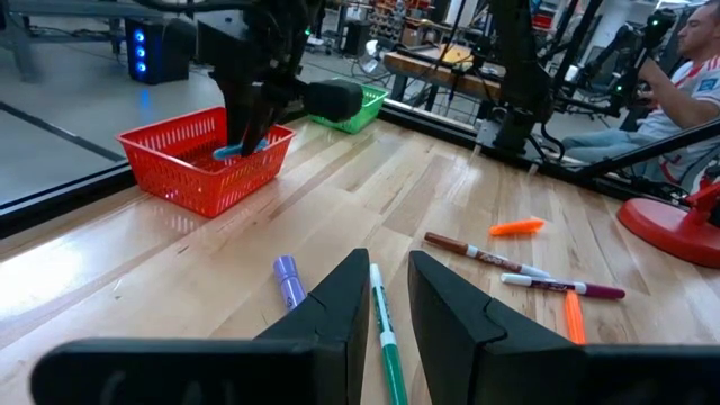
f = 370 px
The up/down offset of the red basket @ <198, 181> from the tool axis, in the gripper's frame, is 3.5 centimeters down.
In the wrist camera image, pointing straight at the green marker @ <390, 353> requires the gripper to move down.
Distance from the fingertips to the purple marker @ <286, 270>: 19.8 centimeters.
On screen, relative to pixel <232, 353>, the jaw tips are higher.
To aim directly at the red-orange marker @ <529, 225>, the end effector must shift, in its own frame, down.
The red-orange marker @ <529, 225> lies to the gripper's right.
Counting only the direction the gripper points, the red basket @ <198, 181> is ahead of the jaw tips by 21.6 centimeters.
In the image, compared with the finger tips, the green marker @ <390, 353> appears lower.
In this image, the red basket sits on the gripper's left.
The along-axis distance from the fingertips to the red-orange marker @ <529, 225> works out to 33.4 centimeters.
